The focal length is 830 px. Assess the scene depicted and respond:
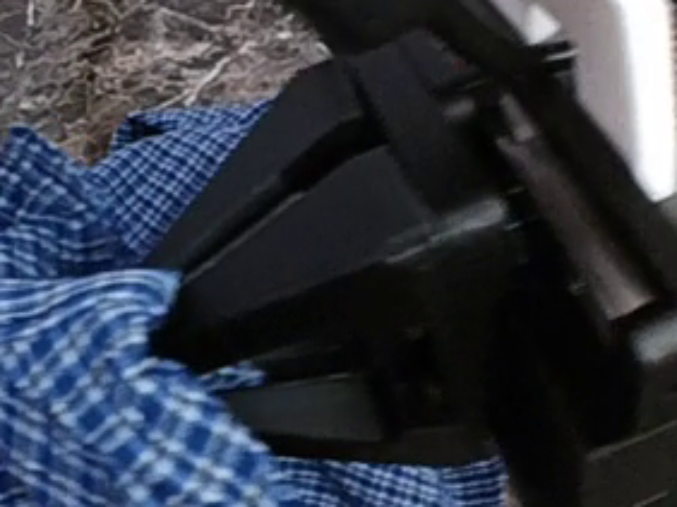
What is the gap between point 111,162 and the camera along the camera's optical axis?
32.3 centimetres

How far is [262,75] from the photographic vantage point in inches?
17.51

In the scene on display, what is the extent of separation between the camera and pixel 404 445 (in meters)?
0.14

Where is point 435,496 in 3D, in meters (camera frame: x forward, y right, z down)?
(0.291, 0.036, 0.088)

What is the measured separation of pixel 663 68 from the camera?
0.10 metres

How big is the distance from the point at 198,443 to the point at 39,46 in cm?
37.9

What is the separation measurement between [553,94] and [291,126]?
0.139 feet

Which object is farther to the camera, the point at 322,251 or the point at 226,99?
the point at 226,99

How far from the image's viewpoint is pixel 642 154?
0.361 feet

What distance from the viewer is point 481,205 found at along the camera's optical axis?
0.351ft

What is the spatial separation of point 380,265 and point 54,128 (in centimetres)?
33.1

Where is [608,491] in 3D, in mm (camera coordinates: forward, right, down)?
(114, 40, 35)

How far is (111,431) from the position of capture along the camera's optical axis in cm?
11.4

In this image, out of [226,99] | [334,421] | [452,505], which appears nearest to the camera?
[334,421]

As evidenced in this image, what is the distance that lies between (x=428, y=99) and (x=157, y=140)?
224mm

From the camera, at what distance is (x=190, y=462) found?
115 mm

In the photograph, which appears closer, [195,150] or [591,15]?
[591,15]

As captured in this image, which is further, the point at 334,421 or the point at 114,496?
the point at 334,421

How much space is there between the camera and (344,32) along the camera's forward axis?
90mm

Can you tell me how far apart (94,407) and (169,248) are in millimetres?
32

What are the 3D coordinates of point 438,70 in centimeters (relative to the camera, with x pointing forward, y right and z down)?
(12.5, 1.6, -2.8)

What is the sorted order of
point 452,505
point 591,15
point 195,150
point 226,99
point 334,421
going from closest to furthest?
point 591,15 < point 334,421 < point 452,505 < point 195,150 < point 226,99

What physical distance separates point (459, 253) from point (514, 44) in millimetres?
35
